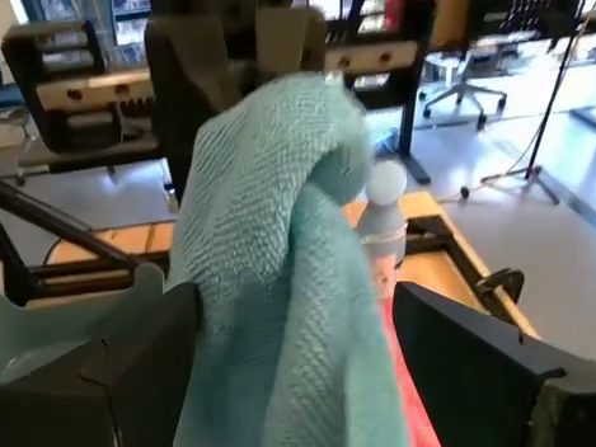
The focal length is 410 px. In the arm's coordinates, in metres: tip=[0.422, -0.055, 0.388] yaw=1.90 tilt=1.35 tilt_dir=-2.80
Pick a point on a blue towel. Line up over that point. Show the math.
Blue towel: pixel (280, 254)
Where the gripper would land: (302, 298)
Error right in the picture ≈ -0.005 m
Error up in the picture ≈ -0.002 m
Picture right, in the arm's axes = (cos(yaw), sin(yaw)) = (cos(1.90), sin(1.90)) = (-0.323, 0.946)
Picture up, in the arm's axes = (-sin(yaw), cos(yaw)) = (-0.946, -0.323)
Move = error right × picture right + error up × picture up = -0.005 × (-0.323, 0.946) + (-0.002) × (-0.946, -0.323) = (0.004, -0.004) m
Goal = tip + move = (0.422, -0.055) + (0.004, -0.004) = (0.426, -0.059) m
Length of the move = √(0.004² + (-0.004)²) = 0.006 m
Lined up to begin with (within 0.02 m)? 0.006 < 0.02, so yes
